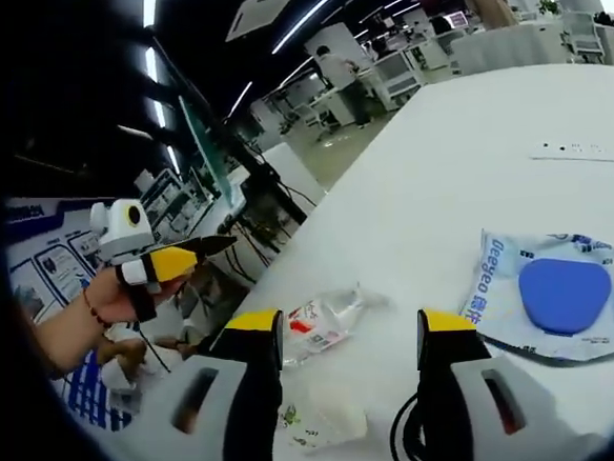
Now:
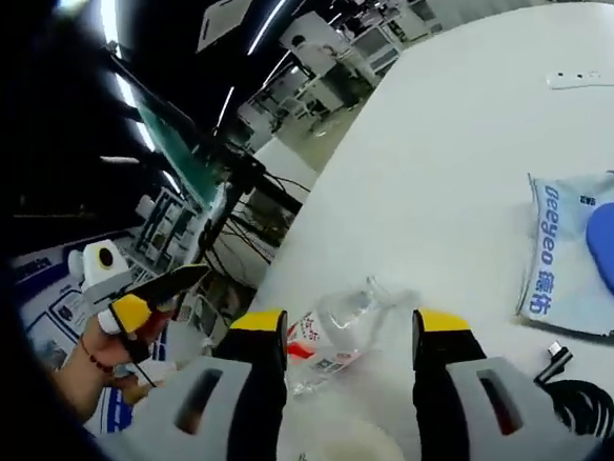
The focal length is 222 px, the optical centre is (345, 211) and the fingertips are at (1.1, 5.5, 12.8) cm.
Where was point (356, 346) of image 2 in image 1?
[346, 329]
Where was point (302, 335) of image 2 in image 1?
[304, 315]
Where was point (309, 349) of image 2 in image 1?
[308, 326]
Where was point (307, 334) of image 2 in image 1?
[308, 315]
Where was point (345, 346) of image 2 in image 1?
[335, 327]
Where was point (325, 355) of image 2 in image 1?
[319, 332]
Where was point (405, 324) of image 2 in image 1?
[379, 319]
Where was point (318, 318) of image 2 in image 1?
[318, 304]
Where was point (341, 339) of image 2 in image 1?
[335, 322]
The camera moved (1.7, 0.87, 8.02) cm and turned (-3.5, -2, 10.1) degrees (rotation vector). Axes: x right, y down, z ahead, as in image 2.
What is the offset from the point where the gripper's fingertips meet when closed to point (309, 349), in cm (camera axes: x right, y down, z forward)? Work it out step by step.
Same point in image 1: (308, 326)
Lens distortion: too large to triangulate
Depth by eye ≈ 14.8 cm
Right of the camera ≈ -2.8 cm
Down from the camera ≈ 10.9 cm
From the fingertips = (right, down, depth) - fingertips = (-2.8, 10.9, 14.8) - (1.1, 5.5, 12.8) = (-3.9, 5.4, 2.0) cm
Is that point where the fingertips would close? no
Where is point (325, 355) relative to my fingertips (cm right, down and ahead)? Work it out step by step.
Same point in image 1: (319, 332)
Lens distortion: too large to triangulate
Depth by eye ≈ 14.5 cm
Right of the camera ≈ -1.6 cm
Down from the camera ≈ 11.1 cm
From the fingertips = (right, down, depth) - fingertips = (-1.6, 11.1, 14.5) - (1.1, 5.5, 12.8) = (-2.7, 5.6, 1.7) cm
Is that point where the fingertips would close? no
